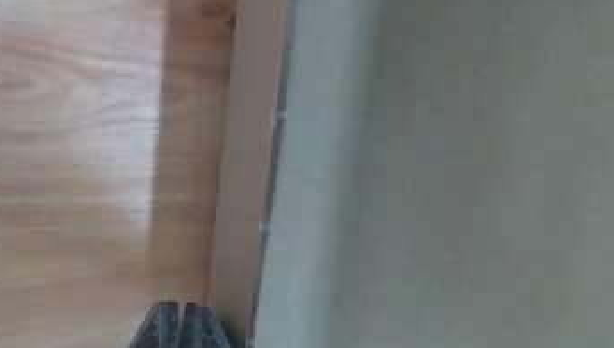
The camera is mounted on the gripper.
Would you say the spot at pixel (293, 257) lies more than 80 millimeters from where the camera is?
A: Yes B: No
A
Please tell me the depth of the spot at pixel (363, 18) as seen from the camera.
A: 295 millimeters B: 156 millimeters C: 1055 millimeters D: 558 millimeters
B
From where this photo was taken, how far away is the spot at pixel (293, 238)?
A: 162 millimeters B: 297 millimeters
A
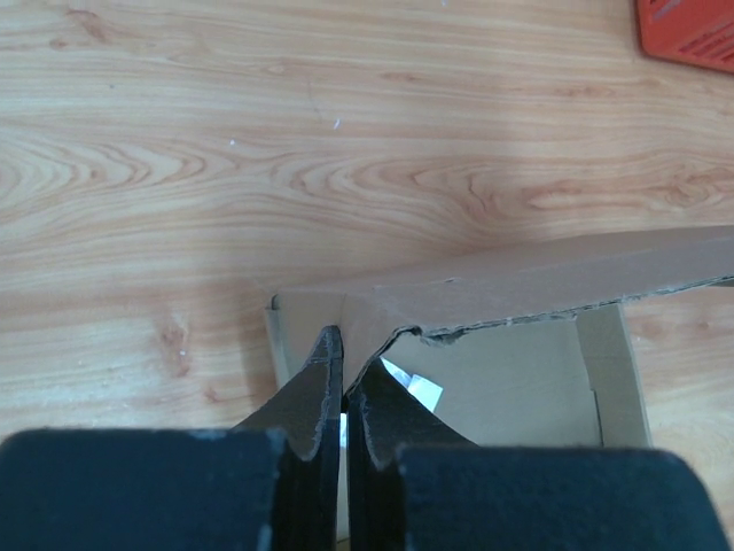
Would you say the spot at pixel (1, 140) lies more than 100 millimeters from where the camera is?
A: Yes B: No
A
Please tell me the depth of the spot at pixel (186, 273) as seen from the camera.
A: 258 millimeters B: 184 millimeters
A
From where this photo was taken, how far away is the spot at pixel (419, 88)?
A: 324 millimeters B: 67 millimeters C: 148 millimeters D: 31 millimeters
A
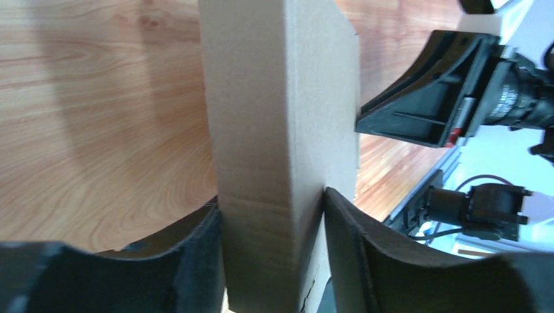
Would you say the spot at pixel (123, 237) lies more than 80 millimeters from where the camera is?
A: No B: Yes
B
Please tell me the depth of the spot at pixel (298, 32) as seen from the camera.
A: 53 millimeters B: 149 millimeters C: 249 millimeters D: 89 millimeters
D
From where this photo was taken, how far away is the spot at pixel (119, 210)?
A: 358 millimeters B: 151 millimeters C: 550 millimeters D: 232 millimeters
B
